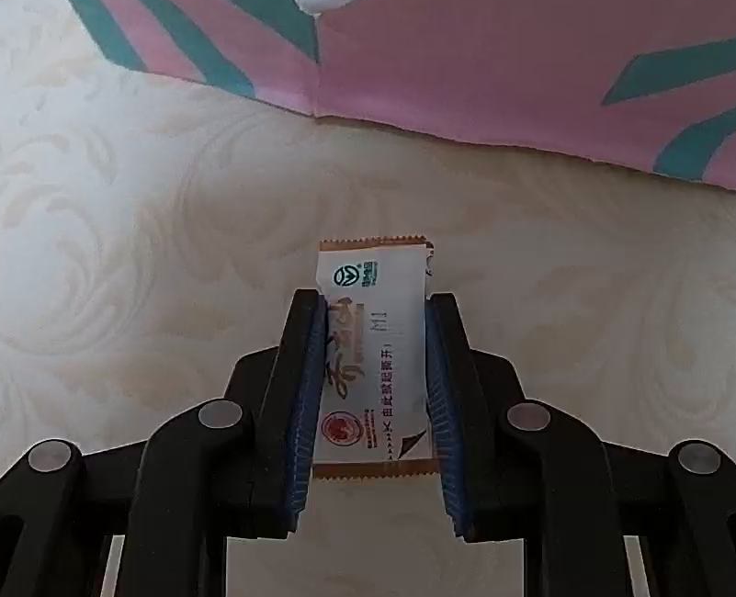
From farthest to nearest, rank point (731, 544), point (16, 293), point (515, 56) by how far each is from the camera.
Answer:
1. point (16, 293)
2. point (515, 56)
3. point (731, 544)

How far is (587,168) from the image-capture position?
0.154 meters

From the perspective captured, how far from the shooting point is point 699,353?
13.8cm

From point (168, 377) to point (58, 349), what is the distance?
0.113 ft

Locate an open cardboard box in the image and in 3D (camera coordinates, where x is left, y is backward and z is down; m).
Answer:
(560, 37), at (-0.043, -0.110, -0.056)

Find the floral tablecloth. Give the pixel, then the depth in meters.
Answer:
(54, 248), 0.148 meters

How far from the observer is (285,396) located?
0.086 metres

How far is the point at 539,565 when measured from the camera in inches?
2.25

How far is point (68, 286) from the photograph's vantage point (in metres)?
0.145

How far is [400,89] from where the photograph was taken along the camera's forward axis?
0.462 ft

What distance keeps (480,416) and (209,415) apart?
0.039 meters

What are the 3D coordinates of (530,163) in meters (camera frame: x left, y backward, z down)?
(-0.047, -0.154, -0.038)

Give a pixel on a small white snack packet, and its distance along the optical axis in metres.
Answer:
(376, 271), 0.126 metres

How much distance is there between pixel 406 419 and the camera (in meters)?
0.117

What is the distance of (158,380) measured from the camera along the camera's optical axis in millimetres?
139

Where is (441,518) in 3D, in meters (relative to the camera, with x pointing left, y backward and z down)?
(-0.017, -0.129, 0.054)

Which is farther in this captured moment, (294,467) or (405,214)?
(405,214)

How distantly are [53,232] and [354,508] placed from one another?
11.3 cm

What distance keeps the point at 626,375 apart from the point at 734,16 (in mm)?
92
